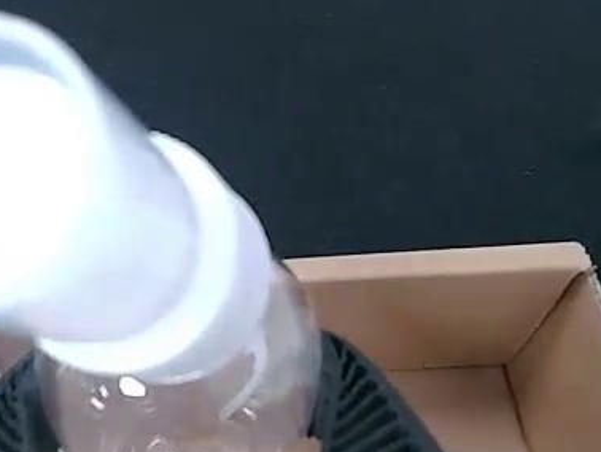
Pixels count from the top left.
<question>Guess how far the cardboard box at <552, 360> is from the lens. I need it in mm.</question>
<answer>About 164mm.</answer>
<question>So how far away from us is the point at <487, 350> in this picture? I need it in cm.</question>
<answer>About 17.8cm.</answer>
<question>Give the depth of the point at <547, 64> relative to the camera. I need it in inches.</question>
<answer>About 9.5in.</answer>
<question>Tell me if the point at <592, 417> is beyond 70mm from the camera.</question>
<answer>Yes.</answer>
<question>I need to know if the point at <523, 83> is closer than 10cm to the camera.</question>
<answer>No.</answer>
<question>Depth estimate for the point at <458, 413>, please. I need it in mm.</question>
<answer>About 180mm.</answer>
